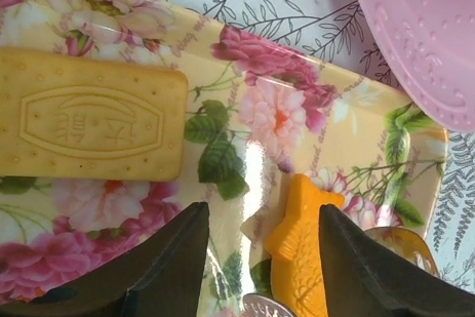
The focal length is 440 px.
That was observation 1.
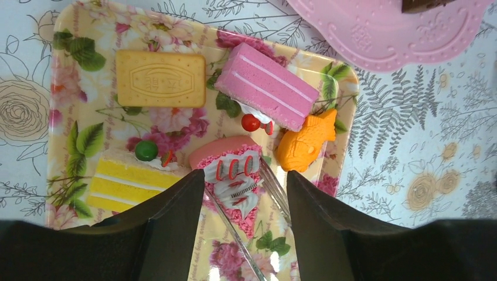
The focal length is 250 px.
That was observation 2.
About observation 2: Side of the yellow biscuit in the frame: left.
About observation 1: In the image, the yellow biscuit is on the left.
